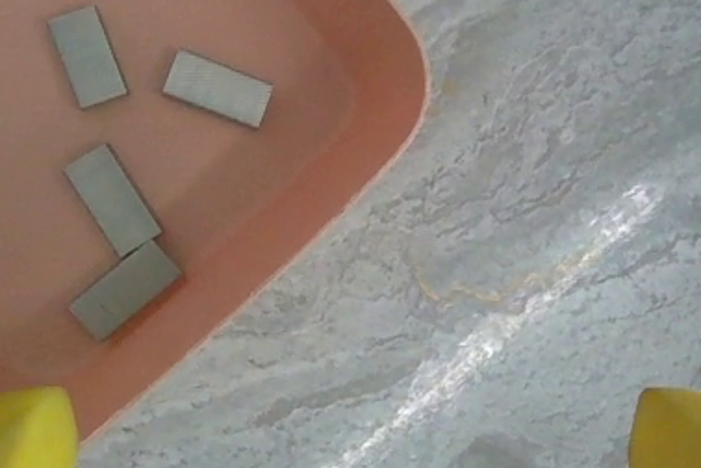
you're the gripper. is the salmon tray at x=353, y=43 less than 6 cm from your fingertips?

No.

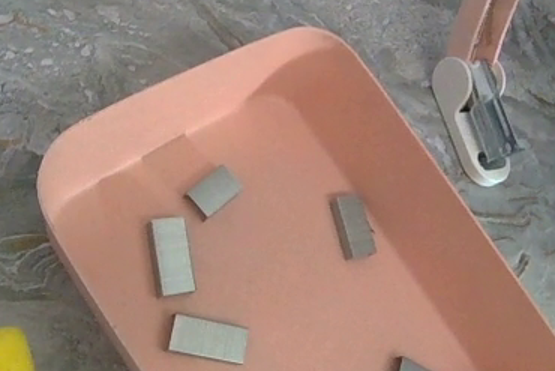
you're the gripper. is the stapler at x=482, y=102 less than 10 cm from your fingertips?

No.

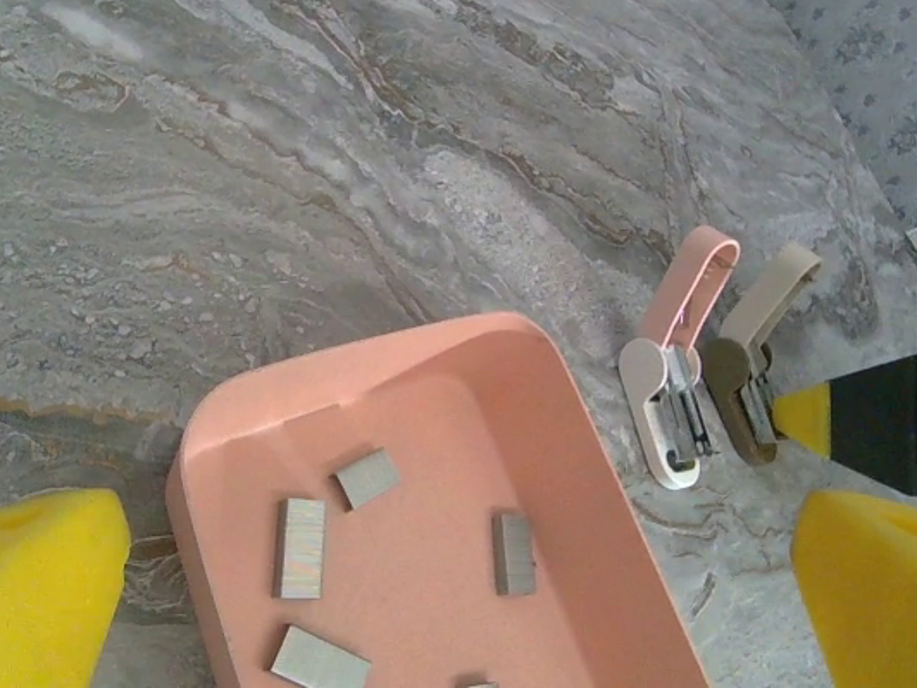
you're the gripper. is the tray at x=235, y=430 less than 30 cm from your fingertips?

Yes.

